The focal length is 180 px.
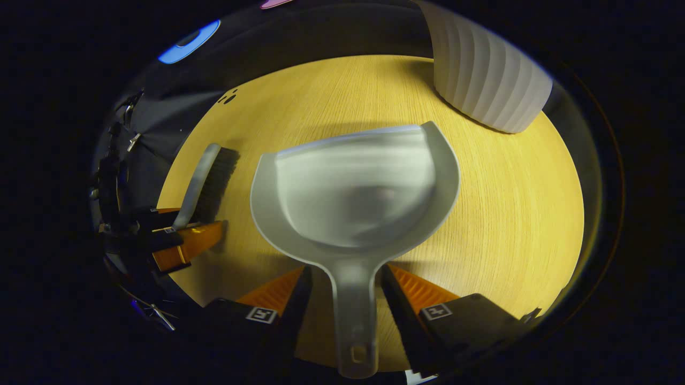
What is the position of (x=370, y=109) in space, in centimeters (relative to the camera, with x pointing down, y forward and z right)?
(-14.1, 21.3, 3.9)

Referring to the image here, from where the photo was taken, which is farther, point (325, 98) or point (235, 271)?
point (325, 98)

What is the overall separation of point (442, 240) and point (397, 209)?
0.057 m

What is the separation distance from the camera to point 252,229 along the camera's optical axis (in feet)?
0.616

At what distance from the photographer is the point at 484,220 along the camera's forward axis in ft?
0.435

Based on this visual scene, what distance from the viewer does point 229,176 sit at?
22.9 cm

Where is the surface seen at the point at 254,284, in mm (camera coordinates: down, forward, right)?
(121, 161, -107)

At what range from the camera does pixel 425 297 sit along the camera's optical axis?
0.078 m

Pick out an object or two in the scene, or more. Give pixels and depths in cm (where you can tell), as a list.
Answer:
- broom (206, 176)
- dustpan (355, 192): 16.7 cm

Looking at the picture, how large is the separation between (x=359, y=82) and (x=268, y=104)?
0.624 feet

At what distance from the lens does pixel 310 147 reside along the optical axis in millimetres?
187

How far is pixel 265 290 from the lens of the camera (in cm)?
9.1

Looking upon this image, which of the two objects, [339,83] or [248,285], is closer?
[248,285]

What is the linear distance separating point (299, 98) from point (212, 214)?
27.5 centimetres

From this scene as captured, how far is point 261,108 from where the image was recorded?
0.285 metres

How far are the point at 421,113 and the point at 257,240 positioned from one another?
287 mm

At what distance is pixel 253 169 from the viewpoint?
221 millimetres
